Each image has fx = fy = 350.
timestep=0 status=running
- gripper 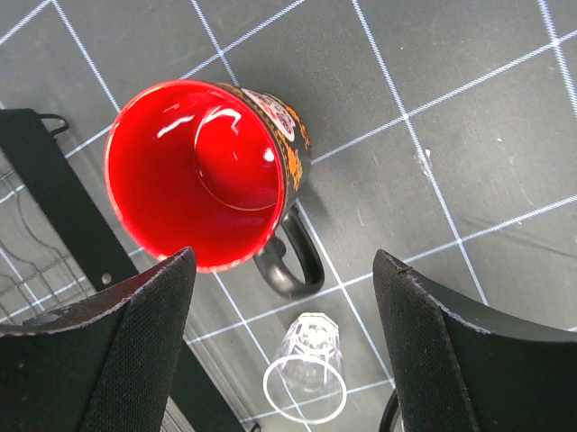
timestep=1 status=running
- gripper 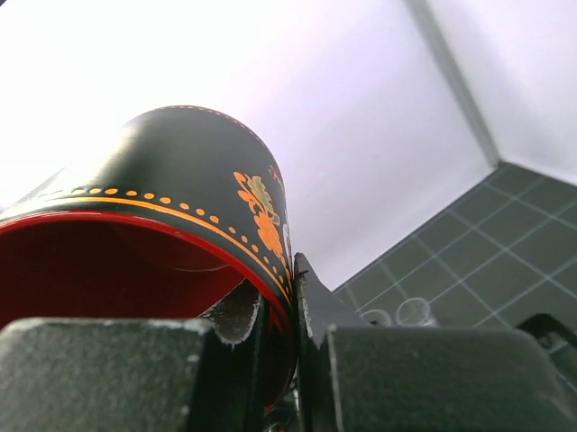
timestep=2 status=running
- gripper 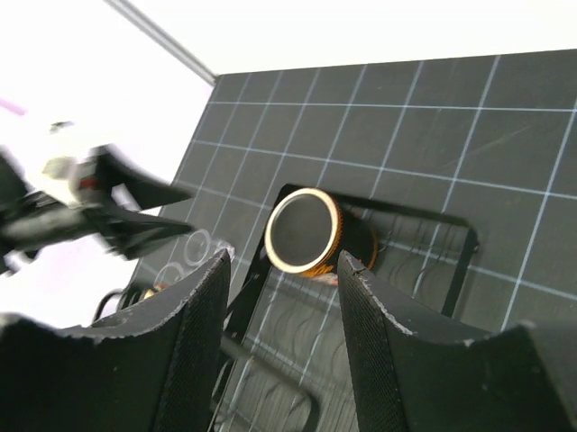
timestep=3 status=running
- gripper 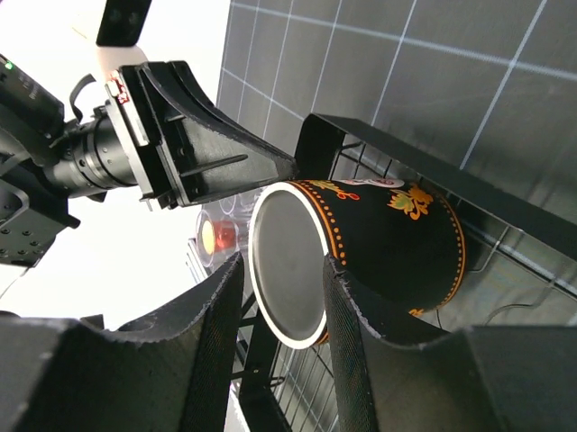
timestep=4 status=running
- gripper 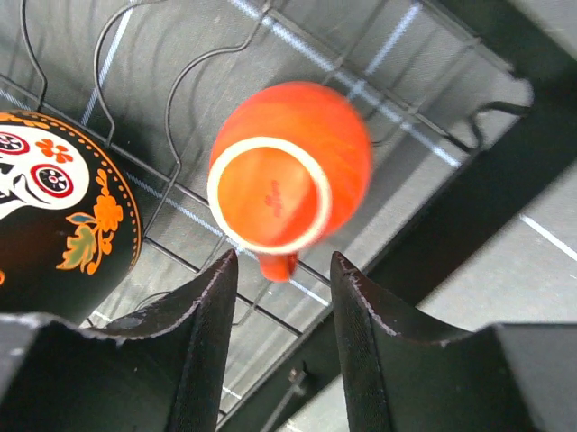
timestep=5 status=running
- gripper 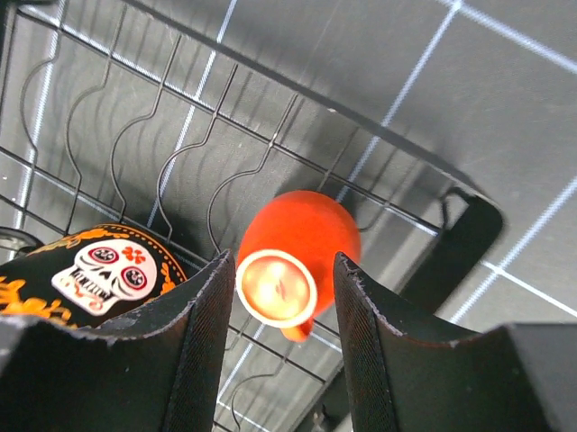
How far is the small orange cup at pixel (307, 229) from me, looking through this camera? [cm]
16.3
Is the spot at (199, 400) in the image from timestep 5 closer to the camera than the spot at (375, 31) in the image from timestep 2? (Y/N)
Y
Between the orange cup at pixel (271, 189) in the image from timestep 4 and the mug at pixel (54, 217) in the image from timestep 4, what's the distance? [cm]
8.2
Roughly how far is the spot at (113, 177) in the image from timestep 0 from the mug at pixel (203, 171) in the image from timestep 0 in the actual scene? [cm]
9.9
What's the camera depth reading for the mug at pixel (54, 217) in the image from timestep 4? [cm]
12.5
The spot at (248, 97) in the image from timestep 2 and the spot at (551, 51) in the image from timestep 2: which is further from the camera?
spot at (248, 97) in the image from timestep 2
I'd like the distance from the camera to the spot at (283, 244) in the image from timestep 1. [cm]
12.0
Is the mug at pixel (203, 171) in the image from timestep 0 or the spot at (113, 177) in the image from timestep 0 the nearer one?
spot at (113, 177) in the image from timestep 0
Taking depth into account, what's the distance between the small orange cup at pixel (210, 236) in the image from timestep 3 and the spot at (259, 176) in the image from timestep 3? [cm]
36.4
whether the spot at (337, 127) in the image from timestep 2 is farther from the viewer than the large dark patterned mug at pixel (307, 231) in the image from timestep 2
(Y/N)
Y
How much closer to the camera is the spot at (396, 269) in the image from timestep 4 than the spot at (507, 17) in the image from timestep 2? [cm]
29.1
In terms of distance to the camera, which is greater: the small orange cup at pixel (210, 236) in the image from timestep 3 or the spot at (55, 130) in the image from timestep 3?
small orange cup at pixel (210, 236) in the image from timestep 3
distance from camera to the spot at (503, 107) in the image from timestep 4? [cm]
15.7
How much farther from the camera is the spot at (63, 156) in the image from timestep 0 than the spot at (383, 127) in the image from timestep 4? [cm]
12.3
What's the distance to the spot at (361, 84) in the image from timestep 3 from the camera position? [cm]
34.5
